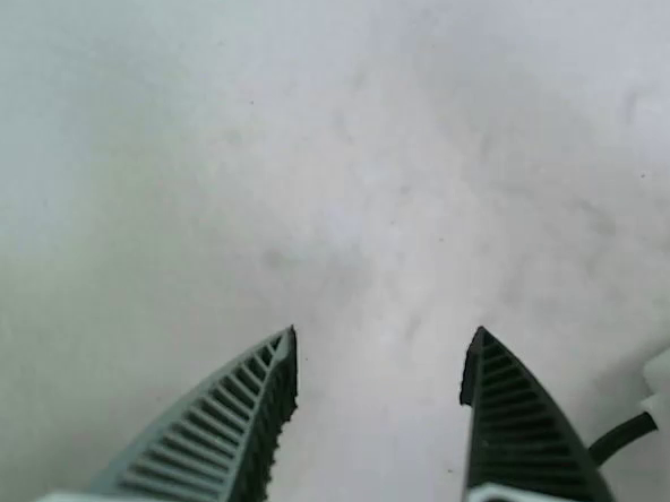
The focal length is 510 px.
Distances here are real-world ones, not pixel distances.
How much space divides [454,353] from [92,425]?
125 mm

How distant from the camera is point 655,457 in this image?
158mm

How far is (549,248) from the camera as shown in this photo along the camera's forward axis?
0.175 m

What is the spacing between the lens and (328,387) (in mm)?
171

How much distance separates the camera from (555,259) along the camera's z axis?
17.4cm

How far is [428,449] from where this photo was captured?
164 millimetres

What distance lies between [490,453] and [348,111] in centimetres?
13.8

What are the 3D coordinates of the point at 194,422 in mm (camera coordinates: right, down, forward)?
(-26, 32, 95)

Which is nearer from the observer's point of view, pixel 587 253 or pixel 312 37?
pixel 587 253

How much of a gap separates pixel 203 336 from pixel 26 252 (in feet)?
0.249

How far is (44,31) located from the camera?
210 millimetres

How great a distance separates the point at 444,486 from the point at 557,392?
0.047 meters

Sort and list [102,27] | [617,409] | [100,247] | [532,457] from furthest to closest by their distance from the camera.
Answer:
[102,27], [100,247], [617,409], [532,457]

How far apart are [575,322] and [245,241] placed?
0.115 m

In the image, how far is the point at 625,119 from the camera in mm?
183

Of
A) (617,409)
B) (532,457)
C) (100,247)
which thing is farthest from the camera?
(100,247)

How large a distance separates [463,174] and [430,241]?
27 millimetres

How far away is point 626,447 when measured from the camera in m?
0.160

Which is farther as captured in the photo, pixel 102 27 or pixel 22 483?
pixel 102 27

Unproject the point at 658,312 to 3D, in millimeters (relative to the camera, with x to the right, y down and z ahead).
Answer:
(105, 20, 168)

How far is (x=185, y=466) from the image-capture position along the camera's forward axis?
0.281 feet

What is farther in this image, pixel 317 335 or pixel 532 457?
pixel 317 335

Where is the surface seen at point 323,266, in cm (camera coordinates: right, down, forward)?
(-0.4, 0.5, 18.0)
